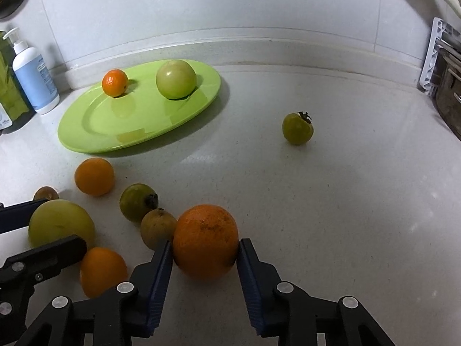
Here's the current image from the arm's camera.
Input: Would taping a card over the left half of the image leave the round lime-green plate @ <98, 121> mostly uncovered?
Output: No
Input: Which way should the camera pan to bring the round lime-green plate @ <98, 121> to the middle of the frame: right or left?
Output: Left
